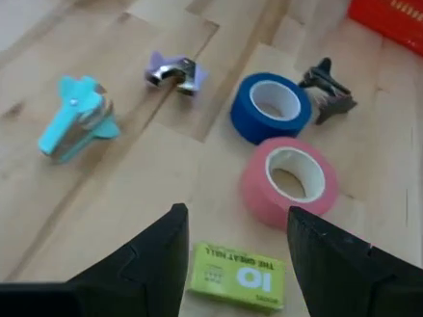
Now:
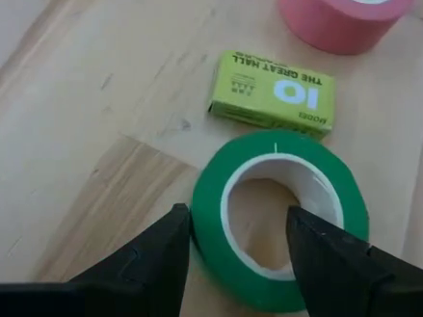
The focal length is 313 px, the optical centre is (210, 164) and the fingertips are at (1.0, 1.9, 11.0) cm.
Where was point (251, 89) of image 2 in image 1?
[220, 277]
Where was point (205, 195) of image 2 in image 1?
out of view
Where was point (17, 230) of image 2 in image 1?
out of view
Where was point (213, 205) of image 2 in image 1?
out of view
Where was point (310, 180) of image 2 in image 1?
out of view
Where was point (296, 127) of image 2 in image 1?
[254, 307]
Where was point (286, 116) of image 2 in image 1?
[247, 298]
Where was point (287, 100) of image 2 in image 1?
[247, 285]
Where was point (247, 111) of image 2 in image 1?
[217, 296]
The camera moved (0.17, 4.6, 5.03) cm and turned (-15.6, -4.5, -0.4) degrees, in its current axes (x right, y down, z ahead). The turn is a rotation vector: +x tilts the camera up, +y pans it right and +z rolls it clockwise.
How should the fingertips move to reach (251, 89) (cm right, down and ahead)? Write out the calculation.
Same point in image 1: (220, 277)
Lens distortion: small
With the camera's turn undone = (220, 277) rotated by (15.6, 4.5, 0.4) degrees = (243, 188)
Parallax in y = 188 - 89 = 99 px
Pixels from centre = 188 - 164 = 24 px
Depth = (focal length × move down - pixels from centre × move ahead) / parallax = (313 × 4.6 - 24 × 5.03) / 99 = (1439.8 - 120.72) / 99 = 1319.08 / 99 = 13.3 cm
Right of the camera = (x - centre x) × depth / focal length = (251 - 210) × 13.3 / 313 = 1.7 cm
Down from the camera = (y - centre y) × depth / focal length = (89 - 164) × 13.3 / 313 = -3.2 cm
Offset = (right, down, depth) - fingertips = (1.7, -3.2, 13.3) - (1.0, 1.9, 11.0) = (0.7, -5.1, 2.3) cm
If I closed now, would that point be between the fingertips? no
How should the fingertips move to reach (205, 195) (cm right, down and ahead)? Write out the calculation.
Same point in image 1: out of view, so can't triangulate
Estimated depth ≈ 10.8 cm
Right of the camera = (x - centre x) × depth / focal length = (205 - 210) × 10.8 / 313 = -0.2 cm
Down from the camera = (y - centre y) × depth / focal length = (195 - 164) × 10.8 / 313 = 1.1 cm
Offset = (right, down, depth) - fingertips = (-0.2, 1.1, 10.8) - (1.0, 1.9, 11.0) = (-1.2, -0.8, -0.2) cm
If I closed now, would that point be between the fingertips? yes
